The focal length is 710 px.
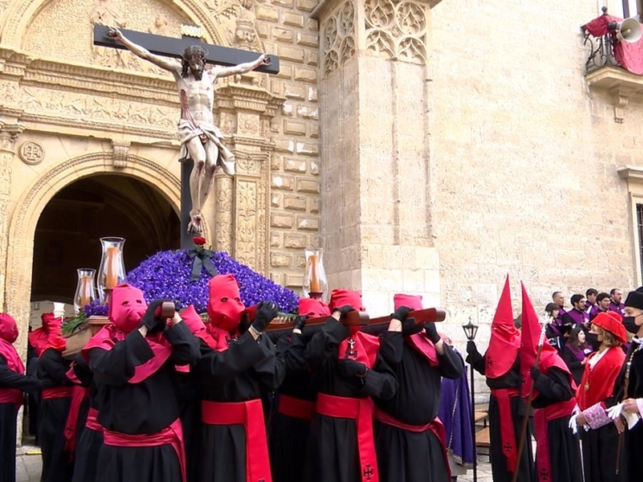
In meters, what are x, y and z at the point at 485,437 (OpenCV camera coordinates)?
(2.02, 2.42, 8.72)

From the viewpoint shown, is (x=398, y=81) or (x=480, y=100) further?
(x=480, y=100)

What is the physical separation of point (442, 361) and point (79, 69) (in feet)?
23.3

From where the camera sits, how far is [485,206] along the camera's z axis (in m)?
12.3

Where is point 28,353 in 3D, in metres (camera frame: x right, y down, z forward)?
(-4.29, 1.65, 10.32)

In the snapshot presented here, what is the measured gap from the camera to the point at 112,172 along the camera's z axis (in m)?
9.93

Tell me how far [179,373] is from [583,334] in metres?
7.06

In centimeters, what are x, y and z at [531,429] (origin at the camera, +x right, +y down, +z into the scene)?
(245, 220, 828)

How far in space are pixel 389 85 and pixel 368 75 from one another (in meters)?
0.37

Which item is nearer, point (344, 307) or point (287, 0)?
point (344, 307)

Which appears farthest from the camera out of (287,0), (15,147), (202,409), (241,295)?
(287,0)

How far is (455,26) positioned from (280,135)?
4028mm

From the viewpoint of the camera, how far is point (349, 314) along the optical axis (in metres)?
4.33

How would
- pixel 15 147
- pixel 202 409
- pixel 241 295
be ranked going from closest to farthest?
pixel 202 409, pixel 241 295, pixel 15 147

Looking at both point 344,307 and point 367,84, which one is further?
point 367,84

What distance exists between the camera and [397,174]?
403 inches

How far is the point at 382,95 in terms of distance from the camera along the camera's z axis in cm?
1038

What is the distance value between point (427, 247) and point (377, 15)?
357 cm

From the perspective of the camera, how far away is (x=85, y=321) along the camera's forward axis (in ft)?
17.5

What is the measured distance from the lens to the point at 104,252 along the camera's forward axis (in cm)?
551

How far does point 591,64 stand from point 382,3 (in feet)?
17.1

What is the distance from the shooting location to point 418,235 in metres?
10.3

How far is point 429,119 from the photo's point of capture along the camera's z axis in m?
10.6
